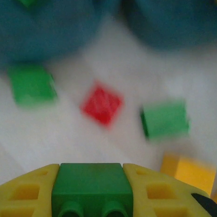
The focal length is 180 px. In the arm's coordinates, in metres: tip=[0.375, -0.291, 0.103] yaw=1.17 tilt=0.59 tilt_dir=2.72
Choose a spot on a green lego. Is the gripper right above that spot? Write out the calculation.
Green lego: pixel (92, 186)
Going straight down, the gripper lands at: (90, 154)
Error right in the picture ≈ 0.000 m
Error up in the picture ≈ 0.003 m
Picture right, in the arm's axes = (cos(yaw), sin(yaw)) = (cos(1.17), sin(1.17)) = (0.390, 0.921)
Picture up, in the arm's axes = (-sin(yaw), cos(yaw)) = (-0.921, 0.390)
Move = error right * picture right + error up * picture up = 0.000 * (0.390, 0.921) + 0.003 * (-0.921, 0.390) = (-0.003, 0.001) m
New position = tip + move = (0.375, -0.291) + (-0.003, 0.001) = (0.372, -0.290) m
Distance to move = sqrt((-0.003)^2 + 0.001^2) = 0.003 m
Lined up (within 0.02 m)? 0.003 < 0.02, so yes
